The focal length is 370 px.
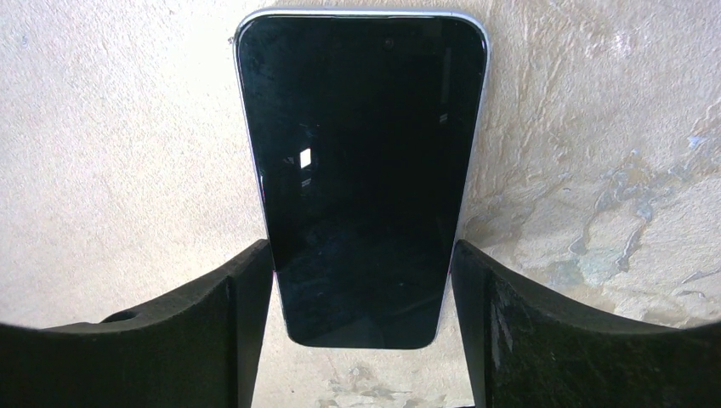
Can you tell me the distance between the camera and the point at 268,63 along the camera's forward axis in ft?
0.35

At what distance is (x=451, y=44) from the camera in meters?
0.10

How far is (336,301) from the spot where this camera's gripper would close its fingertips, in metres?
0.03

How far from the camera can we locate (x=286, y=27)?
102mm

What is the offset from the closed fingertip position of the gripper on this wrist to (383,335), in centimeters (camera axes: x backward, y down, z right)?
(-1.6, 4.1, 0.9)

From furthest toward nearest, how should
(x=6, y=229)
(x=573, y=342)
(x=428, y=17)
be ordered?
1. (x=6, y=229)
2. (x=428, y=17)
3. (x=573, y=342)

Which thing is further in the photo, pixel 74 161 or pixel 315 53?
pixel 74 161

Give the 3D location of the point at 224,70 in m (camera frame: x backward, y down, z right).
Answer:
(-0.120, -0.045, -0.047)

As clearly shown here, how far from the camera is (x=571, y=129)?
0.12 m

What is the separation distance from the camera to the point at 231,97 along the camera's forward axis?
125 mm

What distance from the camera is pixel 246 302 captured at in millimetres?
112

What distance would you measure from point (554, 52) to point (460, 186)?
0.159 ft

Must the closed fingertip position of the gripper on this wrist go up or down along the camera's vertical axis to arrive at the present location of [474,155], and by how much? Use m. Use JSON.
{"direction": "up", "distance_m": 0.034}

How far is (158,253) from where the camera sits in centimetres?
17.2

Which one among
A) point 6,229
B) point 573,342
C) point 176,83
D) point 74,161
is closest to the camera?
point 573,342

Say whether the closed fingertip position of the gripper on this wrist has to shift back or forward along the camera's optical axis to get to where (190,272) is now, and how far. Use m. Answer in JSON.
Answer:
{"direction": "forward", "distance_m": 0.027}

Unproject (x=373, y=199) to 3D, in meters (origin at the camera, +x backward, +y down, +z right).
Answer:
(-0.129, -0.004, 0.002)

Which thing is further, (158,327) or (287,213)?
(287,213)

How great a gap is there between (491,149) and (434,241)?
0.04 metres

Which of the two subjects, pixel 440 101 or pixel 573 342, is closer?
pixel 573 342

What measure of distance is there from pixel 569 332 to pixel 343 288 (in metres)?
0.10

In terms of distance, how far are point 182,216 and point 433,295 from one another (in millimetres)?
111

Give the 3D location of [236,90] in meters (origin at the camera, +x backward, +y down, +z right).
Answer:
(-0.123, -0.040, -0.044)

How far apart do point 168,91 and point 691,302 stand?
0.22 m

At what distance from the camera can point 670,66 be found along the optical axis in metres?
0.11

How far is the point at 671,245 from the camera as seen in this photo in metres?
0.14

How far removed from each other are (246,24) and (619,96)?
11.2 centimetres
